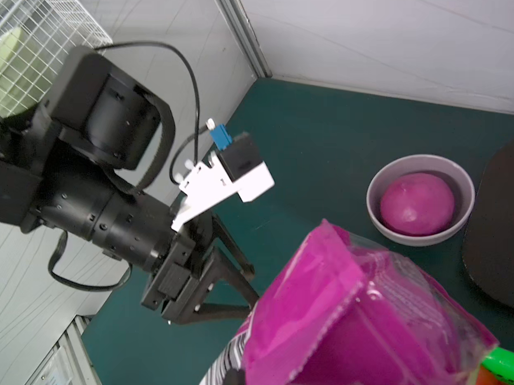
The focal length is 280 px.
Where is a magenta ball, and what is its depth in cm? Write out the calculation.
Pixel: (416, 203)
Endpoints: (417, 173), (417, 235)
Size in the image = 235 − 173 = 62 px
Physical size ≈ 7.6 cm
Distance = focal length × physical size ÷ size in the image = 280 × 7.6 ÷ 62 = 34.3 cm
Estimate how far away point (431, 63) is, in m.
0.427
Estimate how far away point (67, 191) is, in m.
0.194
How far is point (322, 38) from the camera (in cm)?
51.7
